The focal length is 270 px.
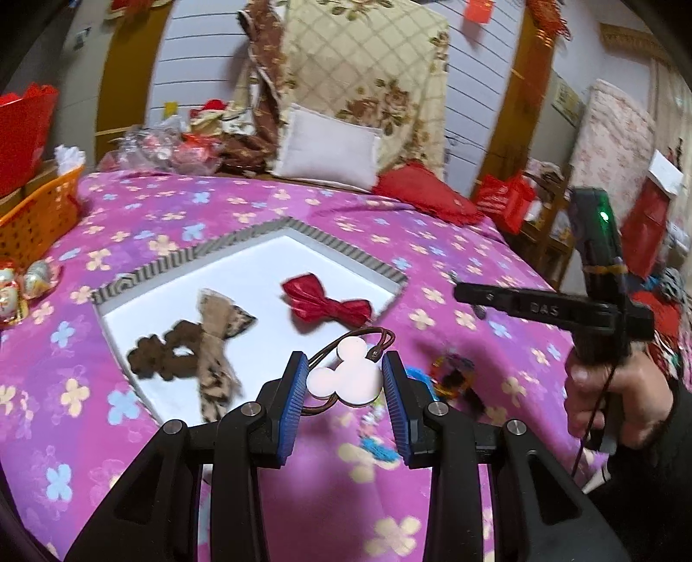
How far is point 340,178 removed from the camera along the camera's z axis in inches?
37.39

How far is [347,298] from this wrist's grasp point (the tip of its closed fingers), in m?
0.22

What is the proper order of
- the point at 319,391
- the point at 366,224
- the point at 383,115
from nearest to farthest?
the point at 319,391 → the point at 366,224 → the point at 383,115

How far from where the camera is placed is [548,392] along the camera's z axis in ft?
0.93

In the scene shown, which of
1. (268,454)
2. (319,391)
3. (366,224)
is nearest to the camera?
(268,454)

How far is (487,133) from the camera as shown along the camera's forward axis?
3.814 ft

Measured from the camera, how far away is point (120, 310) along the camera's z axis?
221 millimetres

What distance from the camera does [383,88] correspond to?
0.90 metres

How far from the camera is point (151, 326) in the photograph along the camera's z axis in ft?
0.73

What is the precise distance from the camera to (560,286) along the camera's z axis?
1.24m

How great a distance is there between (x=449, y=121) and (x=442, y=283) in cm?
114.6

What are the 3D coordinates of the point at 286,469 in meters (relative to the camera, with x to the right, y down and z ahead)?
(-0.045, 0.133, 0.163)

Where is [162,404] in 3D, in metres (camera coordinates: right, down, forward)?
(-0.153, 0.095, 0.168)

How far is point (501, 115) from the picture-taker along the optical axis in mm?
1082

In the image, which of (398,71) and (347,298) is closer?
(347,298)

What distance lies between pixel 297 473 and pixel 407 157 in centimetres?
122.6

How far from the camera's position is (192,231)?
369mm

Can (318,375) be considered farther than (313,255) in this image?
No

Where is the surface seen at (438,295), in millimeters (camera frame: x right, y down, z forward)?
(151, 7, 420)

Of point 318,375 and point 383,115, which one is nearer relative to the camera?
point 318,375

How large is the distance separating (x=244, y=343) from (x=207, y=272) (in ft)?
0.43

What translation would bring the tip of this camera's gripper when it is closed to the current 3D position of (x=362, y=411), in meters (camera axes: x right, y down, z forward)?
(0.015, 0.074, 0.092)

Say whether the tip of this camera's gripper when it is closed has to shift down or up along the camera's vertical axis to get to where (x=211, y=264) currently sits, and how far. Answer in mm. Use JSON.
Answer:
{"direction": "up", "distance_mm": 70}

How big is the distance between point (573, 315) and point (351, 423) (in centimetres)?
19.2

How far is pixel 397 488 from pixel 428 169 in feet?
4.09

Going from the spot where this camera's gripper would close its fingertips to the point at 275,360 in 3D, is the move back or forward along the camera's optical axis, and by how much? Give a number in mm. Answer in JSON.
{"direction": "forward", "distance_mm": 112}

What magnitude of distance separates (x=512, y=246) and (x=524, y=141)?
71.9 cm
